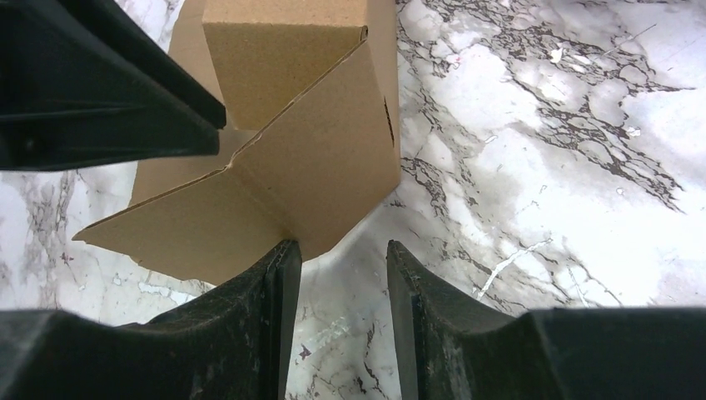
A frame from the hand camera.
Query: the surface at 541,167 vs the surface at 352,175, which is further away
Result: The surface at 541,167
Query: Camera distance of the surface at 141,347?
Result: 0.044 m
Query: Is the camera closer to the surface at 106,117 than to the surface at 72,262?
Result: Yes
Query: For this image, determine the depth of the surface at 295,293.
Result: 0.137 m
